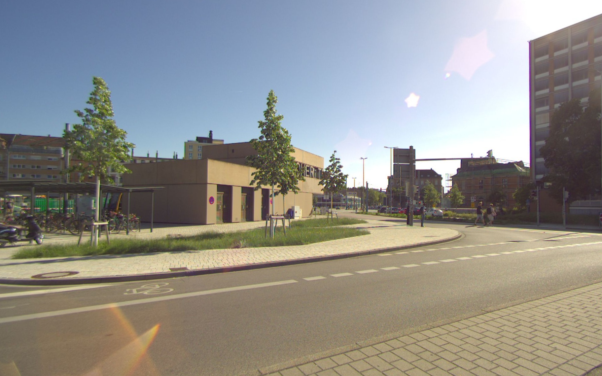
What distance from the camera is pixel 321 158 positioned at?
141 ft

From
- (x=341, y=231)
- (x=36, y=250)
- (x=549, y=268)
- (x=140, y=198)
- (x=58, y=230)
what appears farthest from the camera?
(x=140, y=198)

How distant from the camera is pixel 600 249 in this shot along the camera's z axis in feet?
32.7

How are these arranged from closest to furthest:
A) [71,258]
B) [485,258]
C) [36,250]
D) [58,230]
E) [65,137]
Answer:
[485,258] → [71,258] → [36,250] → [65,137] → [58,230]

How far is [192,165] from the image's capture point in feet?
78.7

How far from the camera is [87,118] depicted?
11379 millimetres

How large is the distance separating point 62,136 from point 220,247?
21.3 ft

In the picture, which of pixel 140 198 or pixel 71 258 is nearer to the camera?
pixel 71 258

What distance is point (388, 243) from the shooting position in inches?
439

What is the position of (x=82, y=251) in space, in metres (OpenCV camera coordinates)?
(-6.96, 1.93, 10.51)

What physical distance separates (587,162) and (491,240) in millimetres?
38552

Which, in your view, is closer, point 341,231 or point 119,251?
point 119,251

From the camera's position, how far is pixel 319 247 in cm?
1051

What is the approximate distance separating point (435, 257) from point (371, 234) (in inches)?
256

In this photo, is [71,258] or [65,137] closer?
[71,258]

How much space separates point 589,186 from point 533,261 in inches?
1922

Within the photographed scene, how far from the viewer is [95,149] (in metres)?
11.3

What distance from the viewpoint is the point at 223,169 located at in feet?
82.2

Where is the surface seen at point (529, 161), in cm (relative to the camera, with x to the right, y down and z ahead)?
(5158, -571, 7218)

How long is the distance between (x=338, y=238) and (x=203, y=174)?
44.1 feet

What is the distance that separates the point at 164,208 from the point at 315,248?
1825 cm

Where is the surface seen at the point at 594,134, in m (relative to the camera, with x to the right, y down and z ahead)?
(37.15, -6.46, 40.20)

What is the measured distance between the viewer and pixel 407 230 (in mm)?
17707
